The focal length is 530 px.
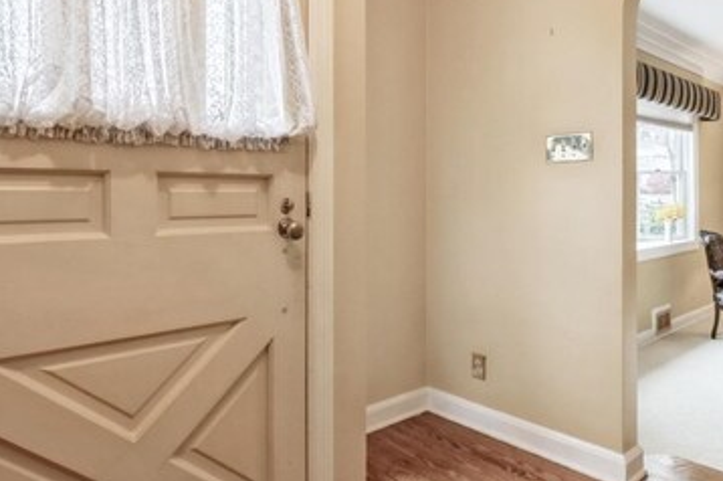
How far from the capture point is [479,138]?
2.63 meters

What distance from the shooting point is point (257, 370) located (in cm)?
150

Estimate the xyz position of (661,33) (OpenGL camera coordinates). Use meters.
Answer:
(2.45, 1.69, -4.13)

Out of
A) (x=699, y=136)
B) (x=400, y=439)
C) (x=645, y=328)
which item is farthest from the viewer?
(x=699, y=136)

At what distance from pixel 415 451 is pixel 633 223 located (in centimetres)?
140

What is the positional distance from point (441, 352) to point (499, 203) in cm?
89

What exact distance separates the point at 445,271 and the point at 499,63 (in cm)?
110

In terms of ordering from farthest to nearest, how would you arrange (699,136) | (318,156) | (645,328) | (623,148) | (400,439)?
(699,136) → (645,328) → (400,439) → (623,148) → (318,156)

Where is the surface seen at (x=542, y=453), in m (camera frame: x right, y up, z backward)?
(0.83, -0.96, -2.44)

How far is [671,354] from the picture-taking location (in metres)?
4.03

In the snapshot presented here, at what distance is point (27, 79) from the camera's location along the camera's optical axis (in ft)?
3.52

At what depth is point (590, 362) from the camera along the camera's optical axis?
2257mm

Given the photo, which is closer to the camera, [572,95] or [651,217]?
[572,95]

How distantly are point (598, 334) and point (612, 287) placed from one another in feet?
0.70

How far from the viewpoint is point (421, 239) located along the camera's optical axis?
2915 mm

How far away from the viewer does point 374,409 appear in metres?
2.72

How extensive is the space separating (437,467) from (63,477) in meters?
1.56

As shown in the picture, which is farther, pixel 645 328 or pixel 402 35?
pixel 645 328

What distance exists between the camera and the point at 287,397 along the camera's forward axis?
5.05 feet

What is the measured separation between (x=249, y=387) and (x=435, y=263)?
5.28 feet

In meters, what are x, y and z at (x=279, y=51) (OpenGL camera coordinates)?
(-0.21, 0.51, -1.40)

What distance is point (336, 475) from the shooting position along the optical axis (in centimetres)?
165

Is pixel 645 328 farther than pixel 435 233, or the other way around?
pixel 645 328
